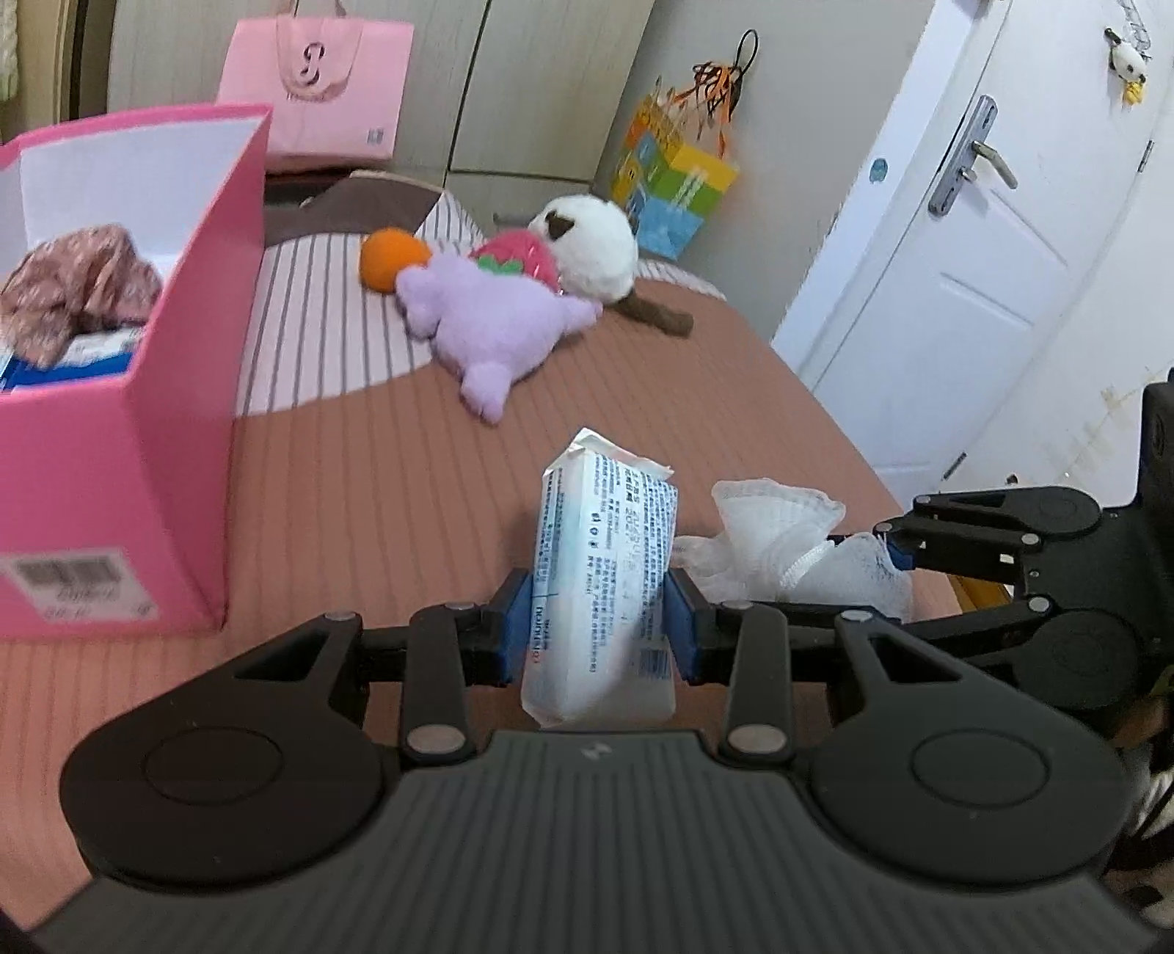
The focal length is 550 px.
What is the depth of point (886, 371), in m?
0.905
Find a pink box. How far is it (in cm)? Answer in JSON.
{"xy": [147, 412], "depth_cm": 9.0}
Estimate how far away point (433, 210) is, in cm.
49.8
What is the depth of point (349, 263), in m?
0.333
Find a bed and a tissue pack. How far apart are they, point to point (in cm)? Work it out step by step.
Bed: at (624, 397), depth: about 31.8 cm
Tissue pack: at (602, 580), depth: about 14.3 cm
Gap across the image: about 6.9 cm
Depth gap = 31.8 - 14.3 = 17.5 cm
Total distance = sqrt(gap across the image^2 + depth gap^2) = sqrt(6.9^2 + 17.5^2) = 18.8 cm
